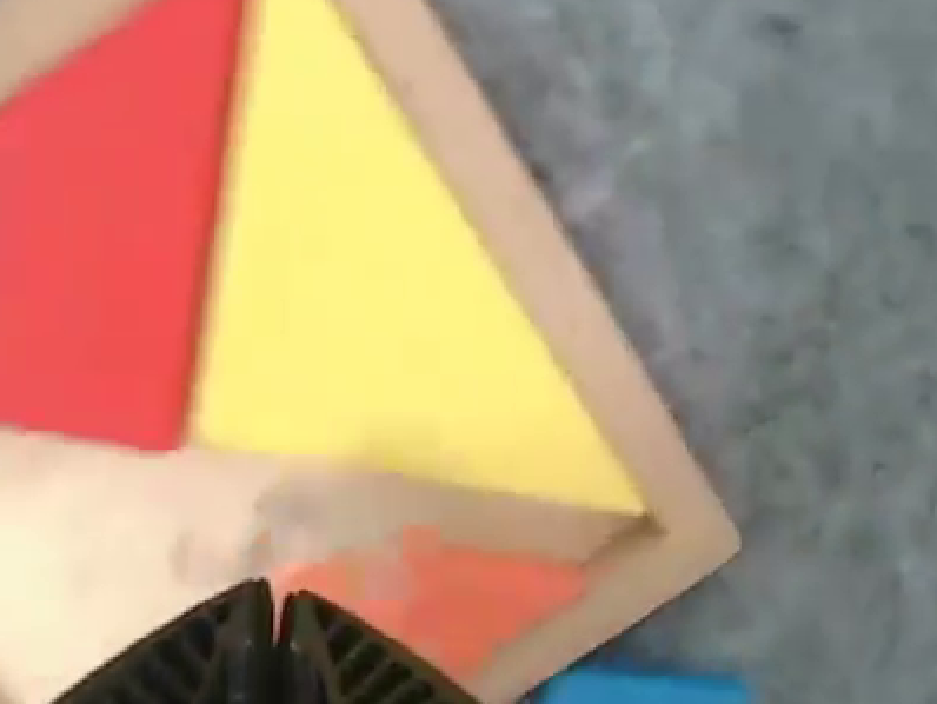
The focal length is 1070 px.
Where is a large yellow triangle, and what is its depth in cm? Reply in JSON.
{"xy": [370, 342], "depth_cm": 15.1}
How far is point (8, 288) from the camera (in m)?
0.143
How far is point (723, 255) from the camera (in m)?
0.162
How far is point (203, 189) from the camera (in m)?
0.142
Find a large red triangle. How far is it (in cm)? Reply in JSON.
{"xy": [15, 283], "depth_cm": 14.3}
